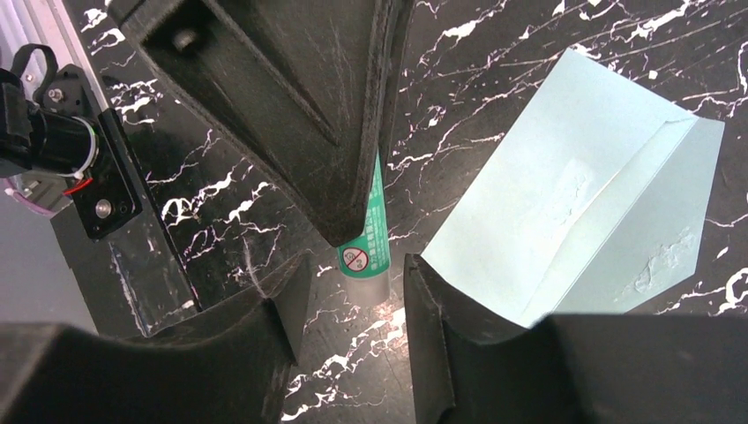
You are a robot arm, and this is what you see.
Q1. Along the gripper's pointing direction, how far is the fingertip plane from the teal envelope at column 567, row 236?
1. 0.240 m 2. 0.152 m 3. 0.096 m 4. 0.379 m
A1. 3.

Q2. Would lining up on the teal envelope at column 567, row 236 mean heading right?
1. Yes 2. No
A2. 1.

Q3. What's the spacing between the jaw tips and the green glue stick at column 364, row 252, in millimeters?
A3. 18 mm.

